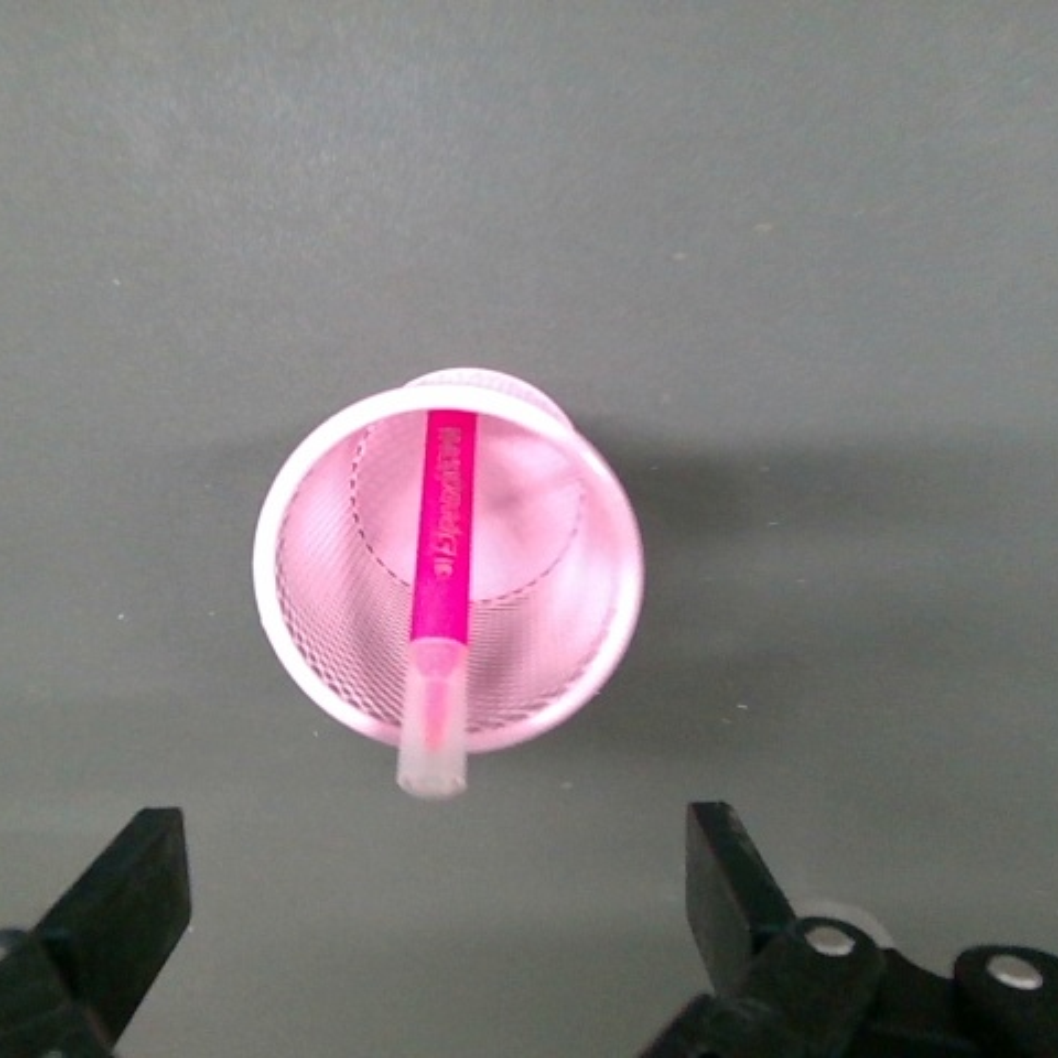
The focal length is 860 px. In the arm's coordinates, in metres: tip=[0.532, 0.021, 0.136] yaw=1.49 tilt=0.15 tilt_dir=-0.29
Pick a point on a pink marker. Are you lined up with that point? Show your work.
Pink marker: at (435, 688)
Going straight down, the gripper lands at: (452, 781)
Gap right in the picture: about -0.004 m
Gap up in the picture: about 0.017 m
Picture right, in the arm's axes = (cos(yaw), sin(yaw)) = (cos(1.49), sin(1.49)) = (0.081, 0.997)
Picture up, in the arm's axes = (-sin(yaw), cos(yaw)) = (-0.997, 0.081)
Move = gap right * picture right + gap up * picture up = -0.004 * (0.081, 0.997) + 0.017 * (-0.997, 0.081) = (-0.017, -0.003) m
New position = tip + move = (0.532, 0.021) + (-0.017, -0.003) = (0.515, 0.018) m
Length of the move = sqrt((-0.017)^2 + (-0.003)^2) = 0.017 m
Lined up (within 0.02 m)? 0.017 < 0.02, so yes
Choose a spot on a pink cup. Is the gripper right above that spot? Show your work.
Pink cup: at (558, 552)
Going straight down, the gripper lands at: (452, 781)
Gap right in the picture: about 0.029 m
Gap up in the picture: about 0.026 m
Picture right, in the arm's axes = (cos(yaw), sin(yaw)) = (cos(1.49), sin(1.49)) = (0.081, 0.997)
Picture up, in the arm's axes = (-sin(yaw), cos(yaw)) = (-0.997, 0.081)
Move = gap right * picture right + gap up * picture up = 0.029 * (0.081, 0.997) + 0.026 * (-0.997, 0.081) = (-0.024, 0.031) m
New position = tip + move = (0.532, 0.021) + (-0.024, 0.031) = (0.508, 0.052) m
Length of the move = sqrt((-0.024)^2 + 0.031^2) = 0.039 m
Lined up (within 0.02 m)? 0.039 >= 0.02, so no
